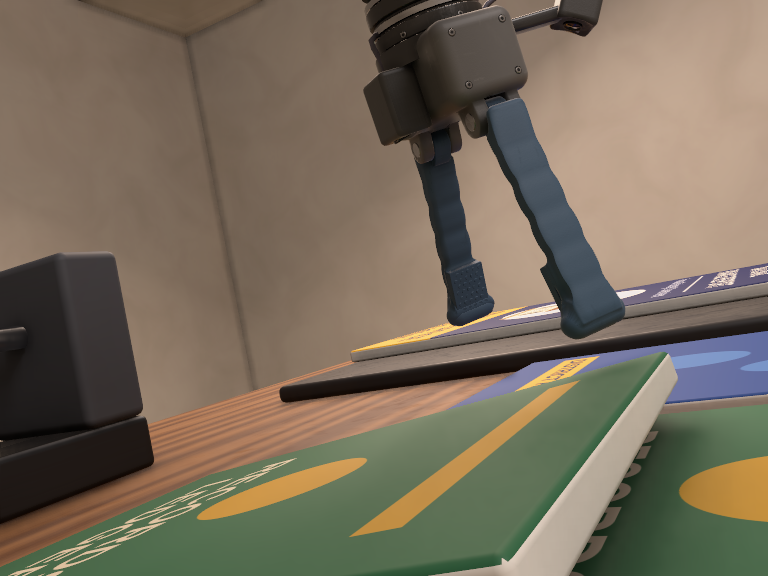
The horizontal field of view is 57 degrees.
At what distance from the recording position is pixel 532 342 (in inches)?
31.87

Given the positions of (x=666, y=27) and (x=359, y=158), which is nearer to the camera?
(x=666, y=27)

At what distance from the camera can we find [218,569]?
16.6cm

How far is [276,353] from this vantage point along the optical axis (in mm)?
3915

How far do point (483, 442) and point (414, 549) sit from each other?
9.5 cm

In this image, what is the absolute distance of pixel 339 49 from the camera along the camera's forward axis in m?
3.598

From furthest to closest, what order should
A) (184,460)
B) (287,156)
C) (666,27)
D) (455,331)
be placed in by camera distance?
(287,156)
(666,27)
(455,331)
(184,460)

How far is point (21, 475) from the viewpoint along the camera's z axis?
0.498 m

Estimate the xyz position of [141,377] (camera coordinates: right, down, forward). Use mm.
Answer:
(-1149, 424, 3328)

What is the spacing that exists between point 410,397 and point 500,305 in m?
2.629

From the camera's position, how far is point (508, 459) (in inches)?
7.17

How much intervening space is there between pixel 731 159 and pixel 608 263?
629 mm

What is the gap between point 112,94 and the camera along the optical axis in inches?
137.77

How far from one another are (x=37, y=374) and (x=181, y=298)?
10.385ft

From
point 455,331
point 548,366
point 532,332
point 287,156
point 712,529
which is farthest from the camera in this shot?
point 287,156

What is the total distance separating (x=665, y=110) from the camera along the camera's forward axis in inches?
114.32

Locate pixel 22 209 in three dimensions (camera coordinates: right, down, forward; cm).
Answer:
(-151.7, -32.9, 294.7)

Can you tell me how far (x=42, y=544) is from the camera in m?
0.403

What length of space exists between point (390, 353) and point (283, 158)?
2942 millimetres

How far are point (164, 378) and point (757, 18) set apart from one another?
3.024 meters

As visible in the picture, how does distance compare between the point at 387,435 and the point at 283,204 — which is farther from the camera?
the point at 283,204

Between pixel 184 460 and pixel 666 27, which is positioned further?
pixel 666 27

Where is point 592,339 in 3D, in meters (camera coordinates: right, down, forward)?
(0.211, 0.052, 0.711)
